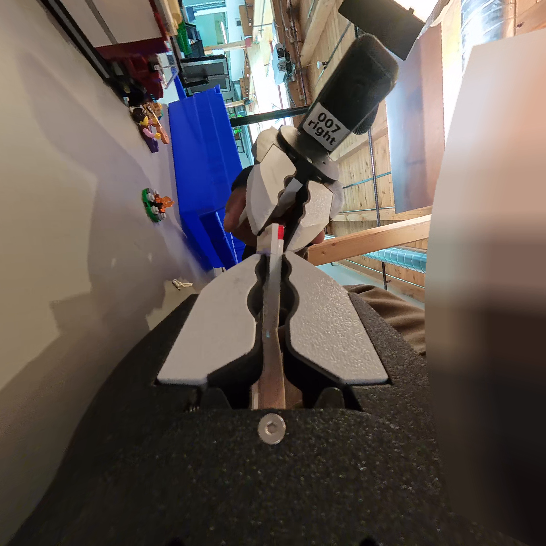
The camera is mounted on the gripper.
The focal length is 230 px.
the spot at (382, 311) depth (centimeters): 34.4
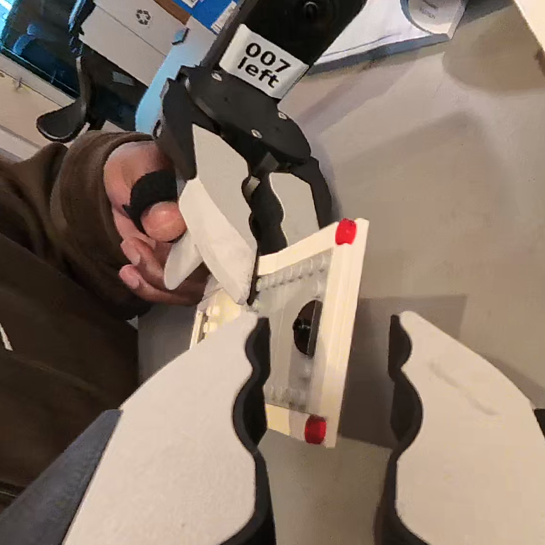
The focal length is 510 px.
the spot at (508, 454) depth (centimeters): 7.6
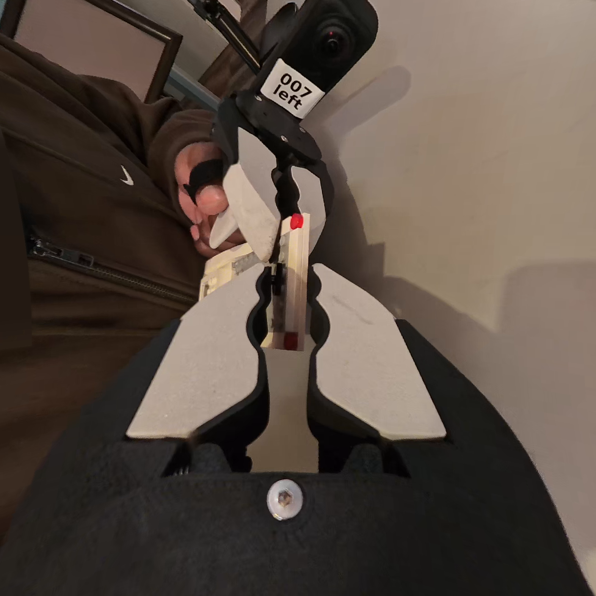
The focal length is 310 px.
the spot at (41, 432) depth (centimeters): 20.3
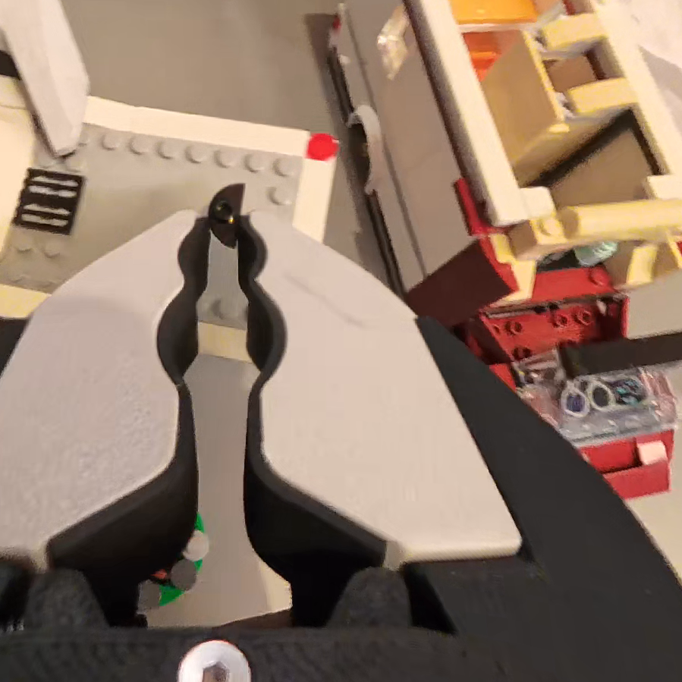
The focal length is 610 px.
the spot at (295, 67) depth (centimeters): 23.5
